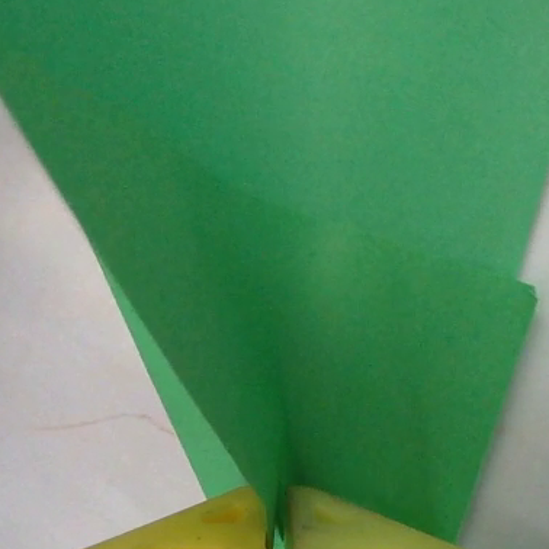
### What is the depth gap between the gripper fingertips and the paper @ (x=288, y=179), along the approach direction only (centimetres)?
Approximately 2.5 centimetres

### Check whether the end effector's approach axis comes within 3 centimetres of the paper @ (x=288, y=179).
No

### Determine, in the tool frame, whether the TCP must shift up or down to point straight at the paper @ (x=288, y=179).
Up

